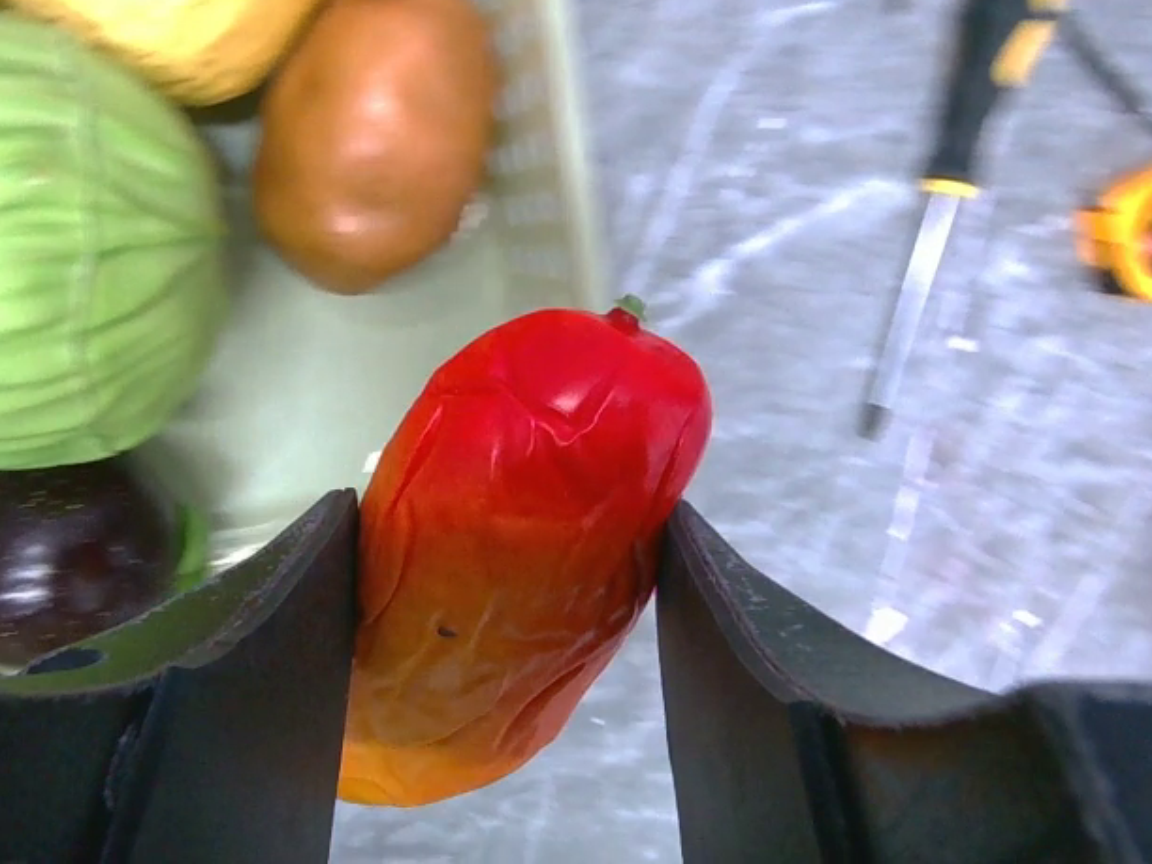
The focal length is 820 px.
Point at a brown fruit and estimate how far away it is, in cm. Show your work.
Pixel: (379, 100)
Endpoints: (264, 113), (488, 146)
Span in pixels = √((488 - 264)² + (146 - 113)²) = 226 px
Physical span ≈ 5.9 cm
Distance from the camera = focal length × physical span / span in pixels = 820 × 5.9 / 226 = 21.4 cm
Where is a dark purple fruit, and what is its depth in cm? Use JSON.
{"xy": [51, 548], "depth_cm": 19.5}
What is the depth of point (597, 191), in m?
0.285
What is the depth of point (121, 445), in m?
0.189
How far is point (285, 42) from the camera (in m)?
0.202
